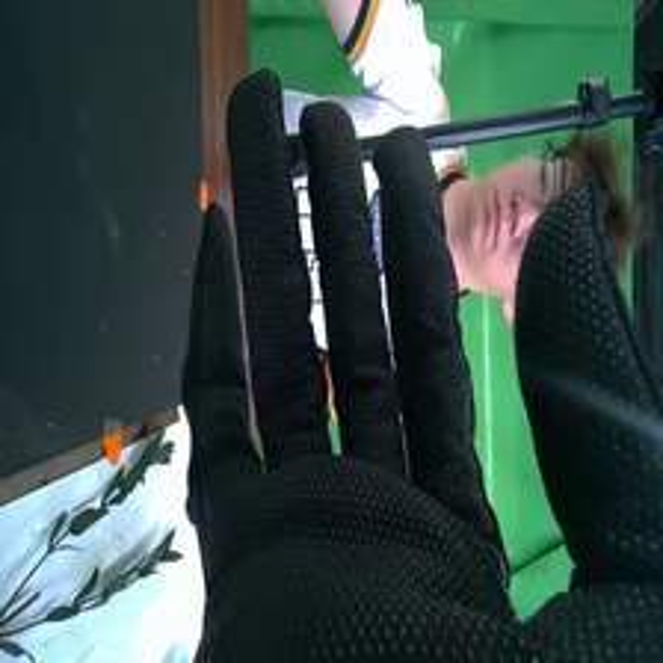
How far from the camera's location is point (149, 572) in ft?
0.832

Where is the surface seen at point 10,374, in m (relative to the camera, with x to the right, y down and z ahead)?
(-0.165, 0.013, 0.168)

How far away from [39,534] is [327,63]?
3.849 feet

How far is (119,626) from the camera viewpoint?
22.5 cm

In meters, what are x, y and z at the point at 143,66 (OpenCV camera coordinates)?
(-0.156, -0.120, 0.270)

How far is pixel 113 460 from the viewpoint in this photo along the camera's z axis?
22.7 cm

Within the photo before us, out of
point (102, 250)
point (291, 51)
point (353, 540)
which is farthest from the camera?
point (291, 51)

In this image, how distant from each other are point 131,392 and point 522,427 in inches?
53.85

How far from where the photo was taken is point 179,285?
0.306m

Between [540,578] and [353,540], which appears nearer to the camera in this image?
[353,540]

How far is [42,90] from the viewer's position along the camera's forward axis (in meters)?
0.188

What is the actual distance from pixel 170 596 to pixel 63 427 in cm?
12.3

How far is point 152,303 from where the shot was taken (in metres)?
0.270

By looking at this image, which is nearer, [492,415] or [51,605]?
[51,605]

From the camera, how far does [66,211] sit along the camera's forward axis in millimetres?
199

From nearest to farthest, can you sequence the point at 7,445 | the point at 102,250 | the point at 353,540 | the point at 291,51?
the point at 353,540 < the point at 7,445 < the point at 102,250 < the point at 291,51

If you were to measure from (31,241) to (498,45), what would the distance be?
1461 mm

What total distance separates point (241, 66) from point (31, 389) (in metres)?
0.374

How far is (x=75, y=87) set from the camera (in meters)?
0.208

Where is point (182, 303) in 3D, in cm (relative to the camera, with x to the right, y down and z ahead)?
(-14.2, -1.3, 31.0)

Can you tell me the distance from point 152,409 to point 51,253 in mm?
97

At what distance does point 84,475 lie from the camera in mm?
205

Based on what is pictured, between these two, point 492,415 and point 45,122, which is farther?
point 492,415
